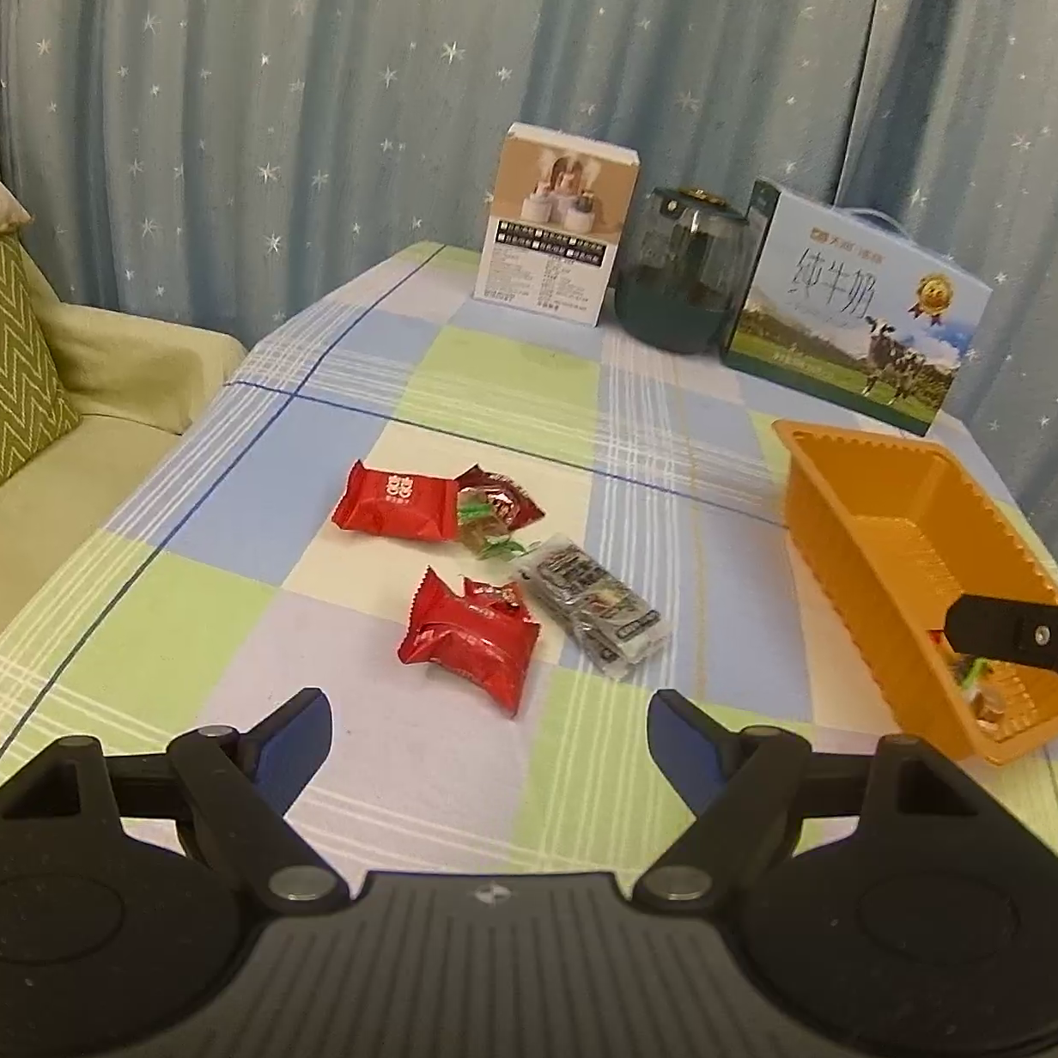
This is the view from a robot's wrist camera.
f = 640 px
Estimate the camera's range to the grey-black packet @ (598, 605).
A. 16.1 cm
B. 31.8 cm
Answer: B.
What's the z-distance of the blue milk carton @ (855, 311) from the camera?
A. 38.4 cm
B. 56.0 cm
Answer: B.
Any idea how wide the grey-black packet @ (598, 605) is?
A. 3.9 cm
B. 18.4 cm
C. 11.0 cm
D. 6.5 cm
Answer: A.
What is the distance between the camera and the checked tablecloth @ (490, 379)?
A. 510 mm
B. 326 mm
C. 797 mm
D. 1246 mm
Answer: A.
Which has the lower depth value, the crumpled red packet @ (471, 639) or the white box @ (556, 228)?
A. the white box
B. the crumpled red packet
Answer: B.
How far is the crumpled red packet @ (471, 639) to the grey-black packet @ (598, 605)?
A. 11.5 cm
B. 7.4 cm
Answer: B.
